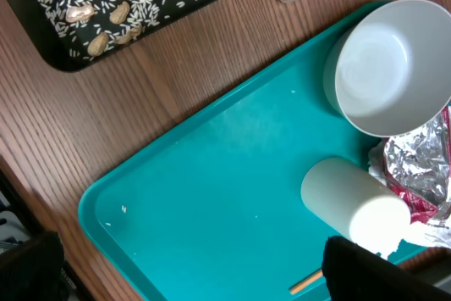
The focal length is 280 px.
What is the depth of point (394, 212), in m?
0.241
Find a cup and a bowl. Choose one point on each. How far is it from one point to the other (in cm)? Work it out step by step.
Cup: at (346, 197), depth ≈ 25.6 cm
Bowl: at (394, 64), depth ≈ 28.6 cm
Difference across the image ≈ 15.1 cm
Depth difference = 28.6 − 25.6 = 3.0 cm
Distance = √(difference across the image² + depth difference²) = √(15.1² + 3.0²) = 15.4 cm
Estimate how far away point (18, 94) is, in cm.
27.9
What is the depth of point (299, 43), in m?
0.283
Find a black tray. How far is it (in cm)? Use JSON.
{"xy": [34, 8], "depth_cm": 24.8}
